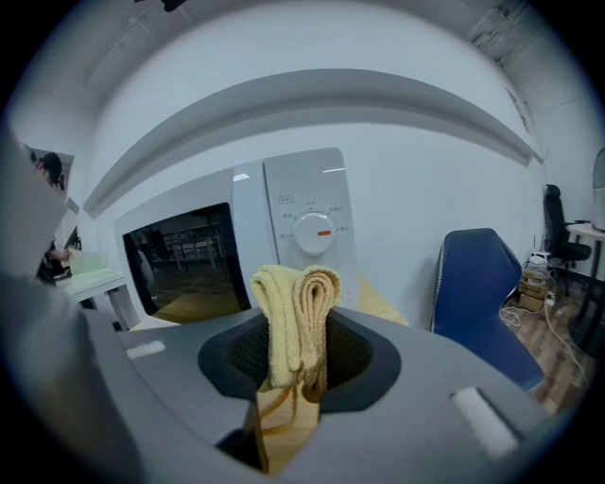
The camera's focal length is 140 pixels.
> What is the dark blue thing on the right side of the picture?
It's a chair.
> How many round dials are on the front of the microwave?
Just one.
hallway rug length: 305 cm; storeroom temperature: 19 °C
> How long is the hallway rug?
The hallway rug is 305 cm long.
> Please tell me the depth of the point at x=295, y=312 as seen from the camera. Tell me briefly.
Roughly 91 mm.
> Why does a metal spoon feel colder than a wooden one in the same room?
Metal conducts heat away from your hand faster than wood does, so it feels colder.
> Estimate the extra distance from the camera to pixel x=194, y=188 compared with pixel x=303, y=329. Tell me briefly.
My estimate is 53 mm.
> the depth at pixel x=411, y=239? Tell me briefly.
That's 541 mm.
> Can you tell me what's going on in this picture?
A fisheye view from a gripper shows a folded yellowish towel held in front of a white microwave, with a blue chair off to the right in a white-walled room.
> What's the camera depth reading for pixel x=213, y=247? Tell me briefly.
The depth is 150 mm.
